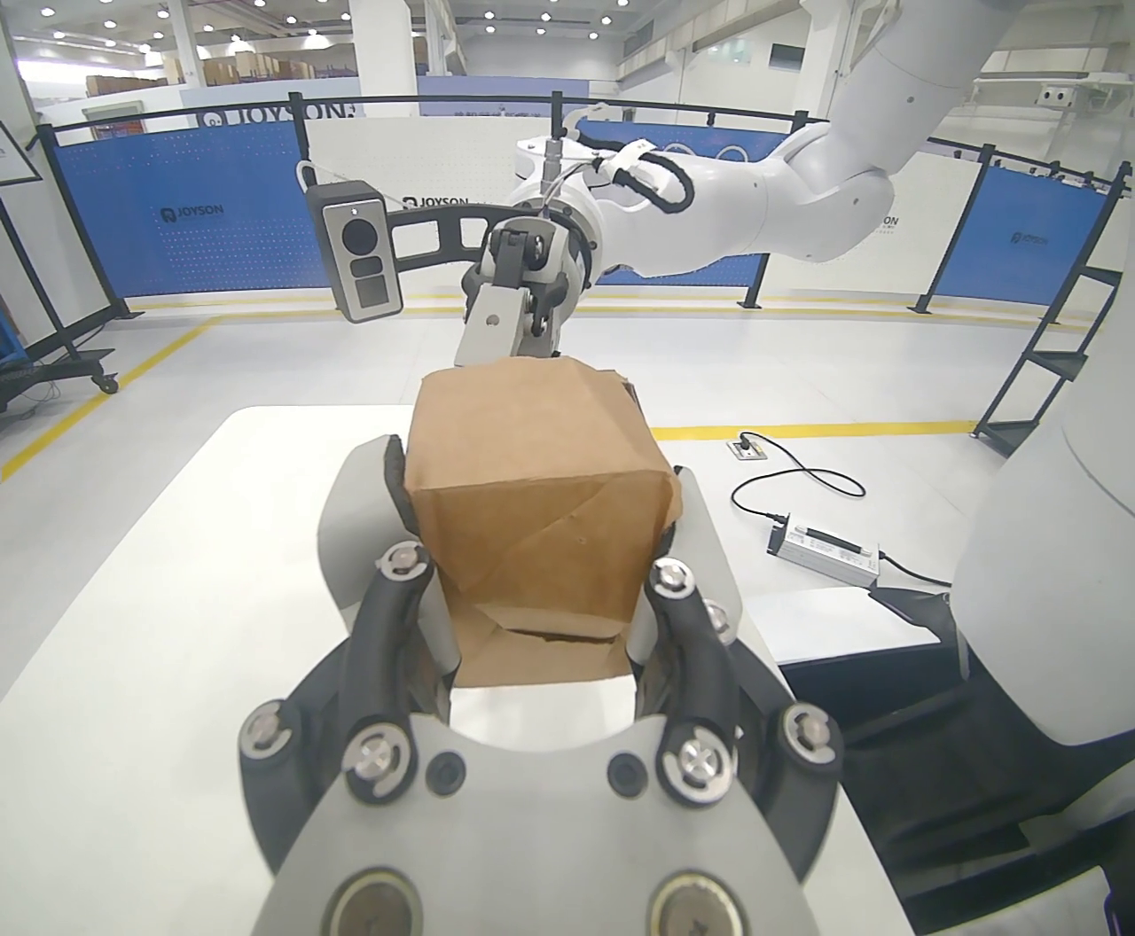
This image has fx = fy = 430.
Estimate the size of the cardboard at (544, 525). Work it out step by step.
Physical span: about 10.0 cm
Edge pixels: (534, 359), (555, 681)
Span in the image = sqrt((555 - 534)^2 + (681 - 359)^2) = 323 px
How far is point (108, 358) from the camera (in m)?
2.191
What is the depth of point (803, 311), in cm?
296.9
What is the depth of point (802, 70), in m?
3.379
